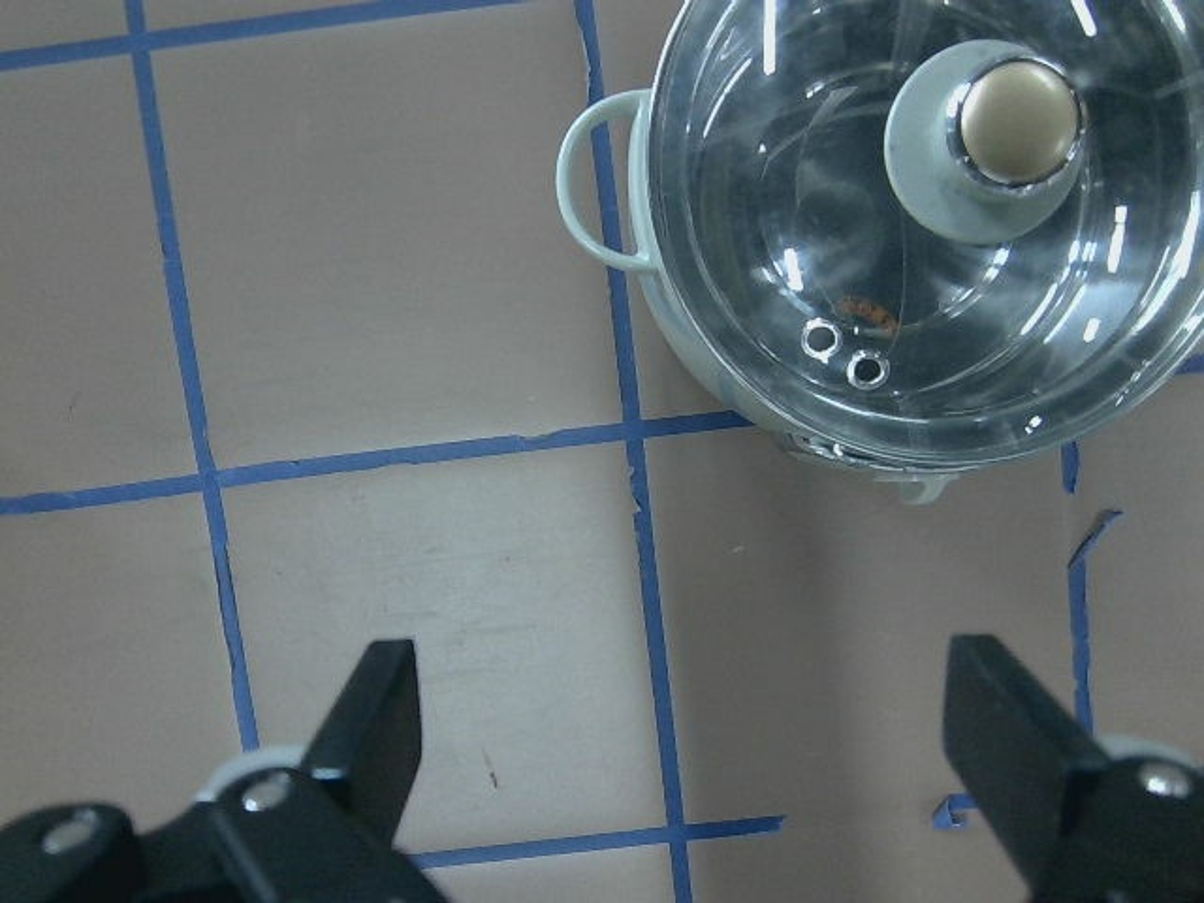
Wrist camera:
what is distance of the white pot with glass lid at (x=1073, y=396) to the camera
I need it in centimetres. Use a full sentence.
Relative to the camera, the white pot with glass lid at (x=1073, y=396) sits at a depth of 35.2 centimetres.

